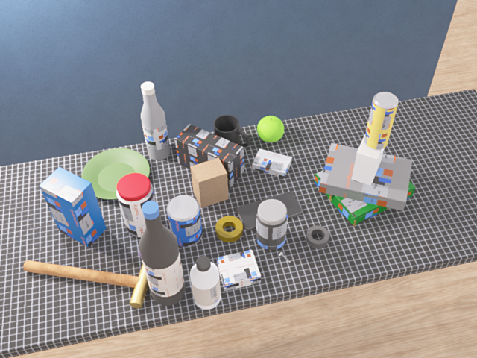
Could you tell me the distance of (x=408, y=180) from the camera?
4.432ft

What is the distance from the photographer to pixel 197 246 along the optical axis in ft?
4.332

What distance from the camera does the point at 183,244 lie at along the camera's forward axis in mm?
1307

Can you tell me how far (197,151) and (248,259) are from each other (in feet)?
1.022

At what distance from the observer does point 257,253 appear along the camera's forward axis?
1304 mm

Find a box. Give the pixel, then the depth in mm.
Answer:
(366, 163), 1295 mm

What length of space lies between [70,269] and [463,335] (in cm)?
149.9

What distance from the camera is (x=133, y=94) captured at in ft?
5.574

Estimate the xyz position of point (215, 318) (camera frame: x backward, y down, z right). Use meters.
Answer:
(-2.120, 0.529, -0.086)

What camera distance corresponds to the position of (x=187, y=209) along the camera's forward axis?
1.253 m

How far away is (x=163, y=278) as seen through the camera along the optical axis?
1.134 metres

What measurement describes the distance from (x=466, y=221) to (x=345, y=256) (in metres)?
0.320

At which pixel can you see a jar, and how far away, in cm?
(133, 200), 123.1 cm

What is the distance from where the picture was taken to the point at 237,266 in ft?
4.101

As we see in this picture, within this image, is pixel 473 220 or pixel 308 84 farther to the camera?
pixel 308 84

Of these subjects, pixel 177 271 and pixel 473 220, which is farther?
pixel 473 220

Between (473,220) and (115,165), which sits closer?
(473,220)

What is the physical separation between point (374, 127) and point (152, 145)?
571 millimetres

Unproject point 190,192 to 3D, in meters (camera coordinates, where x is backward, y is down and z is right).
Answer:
(-1.427, 0.035, -0.122)
